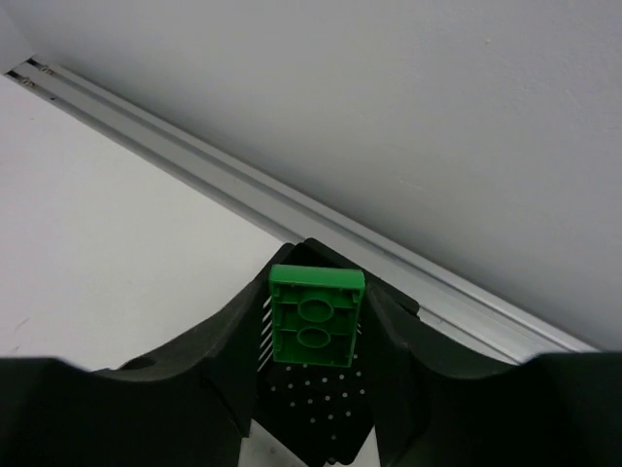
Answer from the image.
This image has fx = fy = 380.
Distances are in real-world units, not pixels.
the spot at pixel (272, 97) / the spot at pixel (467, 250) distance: 20 centimeters
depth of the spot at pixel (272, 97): 30 centimeters
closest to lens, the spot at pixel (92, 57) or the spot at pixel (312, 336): the spot at pixel (312, 336)
